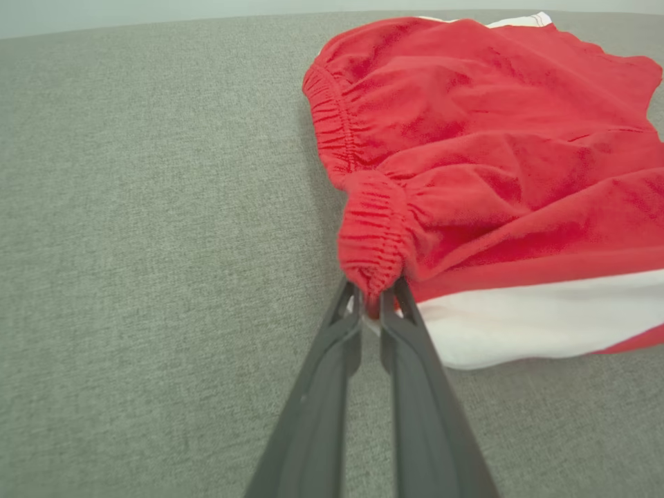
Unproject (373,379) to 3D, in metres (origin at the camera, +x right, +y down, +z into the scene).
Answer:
(0.017, 0.053, 0.137)

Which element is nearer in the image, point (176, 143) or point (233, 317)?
point (233, 317)

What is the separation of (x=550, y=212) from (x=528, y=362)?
71mm

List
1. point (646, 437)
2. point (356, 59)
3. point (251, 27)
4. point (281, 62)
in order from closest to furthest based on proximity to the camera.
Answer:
point (646, 437)
point (356, 59)
point (281, 62)
point (251, 27)

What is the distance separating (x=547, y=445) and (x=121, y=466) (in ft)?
0.534

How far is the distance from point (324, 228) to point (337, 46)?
111mm

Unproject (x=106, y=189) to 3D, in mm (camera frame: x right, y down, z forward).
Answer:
(-112, -30, 176)

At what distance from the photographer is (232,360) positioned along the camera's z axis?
13.9 centimetres

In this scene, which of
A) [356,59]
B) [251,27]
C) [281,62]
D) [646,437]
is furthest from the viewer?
[251,27]

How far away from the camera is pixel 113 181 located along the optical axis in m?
0.178

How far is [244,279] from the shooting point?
153 mm

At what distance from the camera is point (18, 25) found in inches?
13.90

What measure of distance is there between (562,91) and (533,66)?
2.8cm

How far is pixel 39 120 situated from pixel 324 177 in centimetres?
17.3

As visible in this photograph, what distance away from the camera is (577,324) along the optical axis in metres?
0.136

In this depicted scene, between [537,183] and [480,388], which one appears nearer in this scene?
[480,388]

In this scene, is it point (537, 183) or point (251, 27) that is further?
point (251, 27)

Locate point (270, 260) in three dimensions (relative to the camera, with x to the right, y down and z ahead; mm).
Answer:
(-28, 5, 157)

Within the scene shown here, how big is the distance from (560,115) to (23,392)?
31.6 cm

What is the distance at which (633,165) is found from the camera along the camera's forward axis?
179 mm

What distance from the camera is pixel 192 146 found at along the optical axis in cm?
19.1

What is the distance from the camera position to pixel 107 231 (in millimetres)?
164

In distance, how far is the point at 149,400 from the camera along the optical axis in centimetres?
13.2
